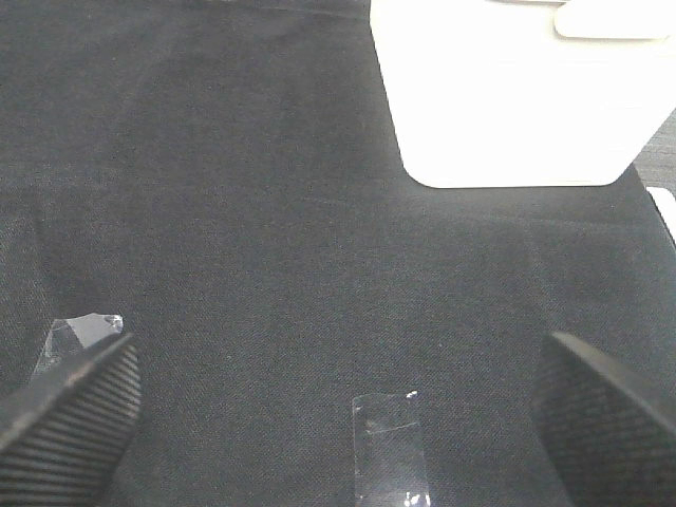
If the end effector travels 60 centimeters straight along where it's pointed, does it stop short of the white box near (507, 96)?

No.

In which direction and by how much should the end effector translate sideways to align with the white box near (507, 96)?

Right 13.6 centimeters.

